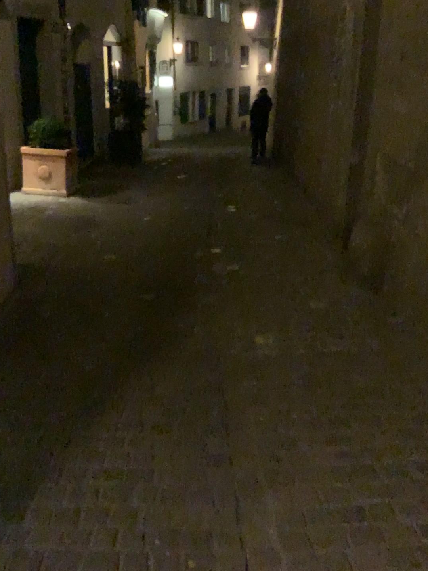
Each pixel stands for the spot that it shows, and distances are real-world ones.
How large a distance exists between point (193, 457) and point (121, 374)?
78 cm

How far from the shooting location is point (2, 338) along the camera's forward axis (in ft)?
11.2

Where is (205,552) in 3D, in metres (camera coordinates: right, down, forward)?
(-0.03, 0.82, 2.00)

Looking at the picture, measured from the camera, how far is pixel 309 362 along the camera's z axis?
330 centimetres

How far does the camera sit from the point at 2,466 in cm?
235

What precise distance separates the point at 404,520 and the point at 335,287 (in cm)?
243

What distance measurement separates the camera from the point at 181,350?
11.3 ft

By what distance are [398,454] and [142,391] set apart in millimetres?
1157

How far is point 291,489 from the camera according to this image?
229 centimetres

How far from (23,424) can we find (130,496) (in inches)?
25.4

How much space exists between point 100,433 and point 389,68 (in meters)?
3.19

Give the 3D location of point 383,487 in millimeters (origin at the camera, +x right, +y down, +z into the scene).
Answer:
(606, 719, 2295)

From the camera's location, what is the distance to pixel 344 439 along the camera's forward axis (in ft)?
8.50

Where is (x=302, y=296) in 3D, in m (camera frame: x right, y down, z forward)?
(0.60, 0.08, 4.27)

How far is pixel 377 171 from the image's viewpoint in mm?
4316

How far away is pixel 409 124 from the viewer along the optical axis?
387cm

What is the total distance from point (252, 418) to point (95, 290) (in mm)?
1891

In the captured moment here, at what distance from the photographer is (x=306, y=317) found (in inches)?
154
